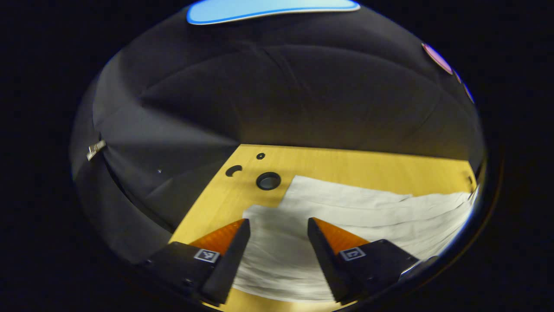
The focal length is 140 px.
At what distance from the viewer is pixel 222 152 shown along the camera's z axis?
1.402 ft

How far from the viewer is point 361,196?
21.9cm

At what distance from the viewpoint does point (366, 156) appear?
308mm

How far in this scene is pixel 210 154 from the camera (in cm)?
41.1

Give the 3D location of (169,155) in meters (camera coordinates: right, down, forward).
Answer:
(-0.347, -0.012, 0.347)

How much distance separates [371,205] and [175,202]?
58.6 cm

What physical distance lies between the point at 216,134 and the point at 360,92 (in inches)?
14.89

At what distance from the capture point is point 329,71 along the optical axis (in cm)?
16.1

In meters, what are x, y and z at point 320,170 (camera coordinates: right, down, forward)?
(0.097, 0.029, 0.298)

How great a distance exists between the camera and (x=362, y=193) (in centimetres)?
22.2

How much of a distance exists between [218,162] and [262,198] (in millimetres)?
224

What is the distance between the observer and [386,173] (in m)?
0.250

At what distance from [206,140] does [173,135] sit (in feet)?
0.358

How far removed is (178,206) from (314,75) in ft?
1.910

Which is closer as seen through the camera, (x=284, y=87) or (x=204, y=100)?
(x=284, y=87)

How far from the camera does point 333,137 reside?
30.0 cm

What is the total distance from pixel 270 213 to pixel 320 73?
272mm

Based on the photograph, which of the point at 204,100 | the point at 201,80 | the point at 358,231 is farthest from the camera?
the point at 204,100

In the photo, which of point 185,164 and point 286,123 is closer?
point 286,123

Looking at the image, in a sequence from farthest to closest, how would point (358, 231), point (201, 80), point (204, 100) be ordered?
point (204, 100) → point (201, 80) → point (358, 231)

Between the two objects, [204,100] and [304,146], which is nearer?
[204,100]

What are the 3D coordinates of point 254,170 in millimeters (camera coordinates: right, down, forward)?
(-55, 34, 327)

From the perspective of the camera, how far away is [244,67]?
177mm
